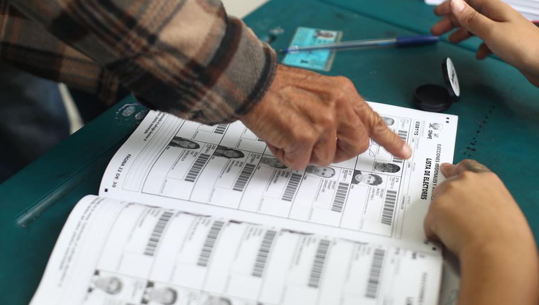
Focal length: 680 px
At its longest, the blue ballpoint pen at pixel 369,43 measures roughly 0.143 meters.
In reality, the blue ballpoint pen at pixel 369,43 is 0.007 meters wide.
